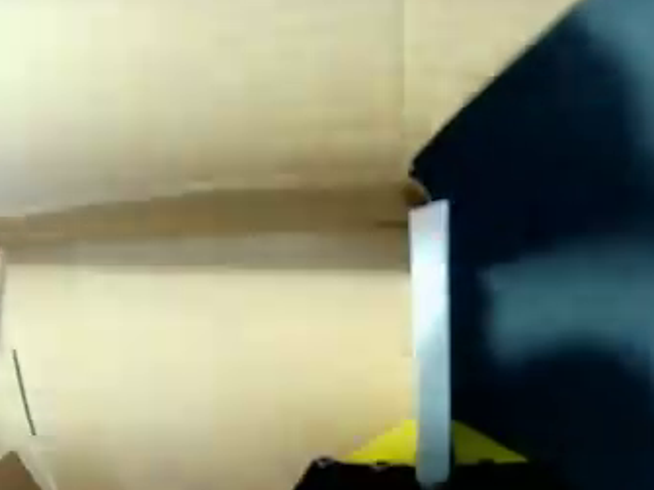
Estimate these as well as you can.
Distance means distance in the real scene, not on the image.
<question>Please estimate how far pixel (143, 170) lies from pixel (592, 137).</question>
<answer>Around 153 mm</answer>
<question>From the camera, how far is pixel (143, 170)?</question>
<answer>Around 143 mm</answer>
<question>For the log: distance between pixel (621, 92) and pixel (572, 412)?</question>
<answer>Around 100 mm</answer>
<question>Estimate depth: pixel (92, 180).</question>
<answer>Around 153 mm</answer>
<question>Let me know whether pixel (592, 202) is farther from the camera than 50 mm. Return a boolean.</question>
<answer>True</answer>
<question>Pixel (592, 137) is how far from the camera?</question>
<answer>Around 97 mm</answer>
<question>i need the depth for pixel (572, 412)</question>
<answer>Around 97 mm</answer>
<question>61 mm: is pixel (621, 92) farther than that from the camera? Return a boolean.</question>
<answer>True</answer>
